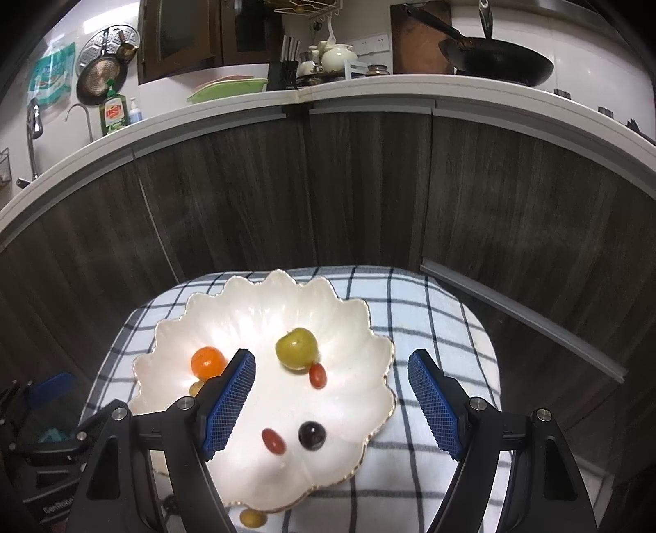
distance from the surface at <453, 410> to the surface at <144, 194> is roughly 60.4 centimetres
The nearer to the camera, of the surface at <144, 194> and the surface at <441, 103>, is the surface at <441, 103>.
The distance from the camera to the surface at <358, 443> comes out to 17.5 centimetres.
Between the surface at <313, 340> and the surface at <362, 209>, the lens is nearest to the surface at <313, 340>.
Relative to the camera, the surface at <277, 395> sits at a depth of 25.8 centimetres.
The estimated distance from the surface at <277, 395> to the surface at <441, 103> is 51.0 centimetres.
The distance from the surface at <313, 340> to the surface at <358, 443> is 13.0 centimetres.
